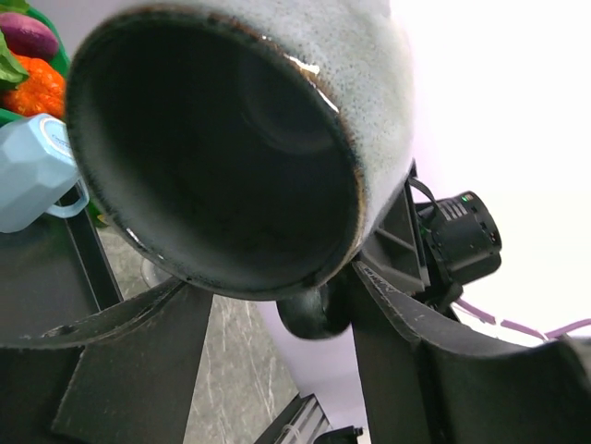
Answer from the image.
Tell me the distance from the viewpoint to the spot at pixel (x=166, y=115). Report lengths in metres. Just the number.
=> 0.109
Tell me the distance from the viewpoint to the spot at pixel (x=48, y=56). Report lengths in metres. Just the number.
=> 0.501
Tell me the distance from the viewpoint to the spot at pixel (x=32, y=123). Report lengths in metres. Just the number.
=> 0.328
